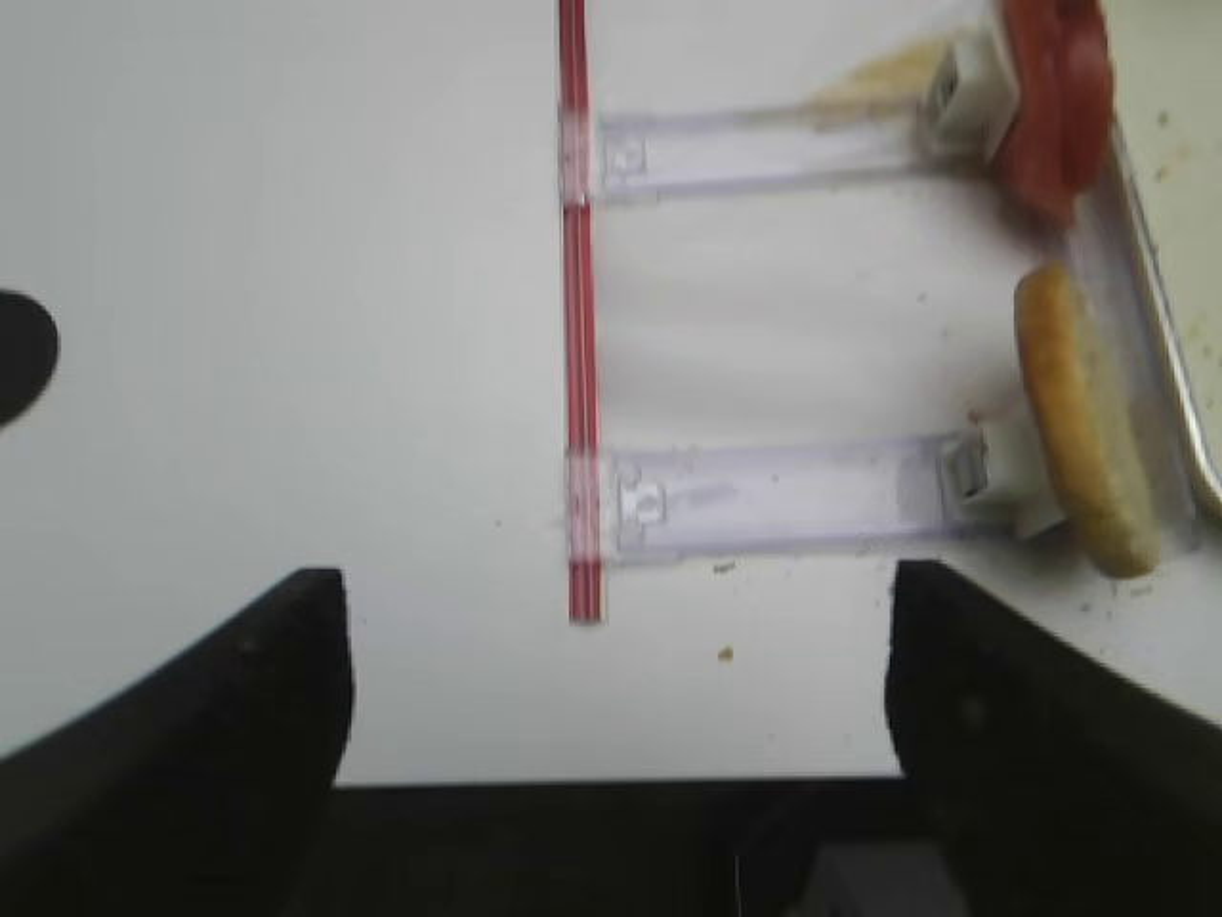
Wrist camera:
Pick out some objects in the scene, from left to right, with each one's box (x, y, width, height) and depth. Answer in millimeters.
1. black round object: [0, 290, 59, 134]; 352 mm
2. red strip: [559, 0, 44, 623]; 303 mm
3. clear plastic strip: [565, 99, 382, 105]; 354 mm
4. clear plastic strip: [569, 434, 439, 130]; 309 mm
5. red plastic object: [993, 0, 122, 225]; 296 mm
6. clear plastic strip: [1048, 130, 153, 428]; 320 mm
7. metal tray: [1106, 0, 116, 514]; 334 mm

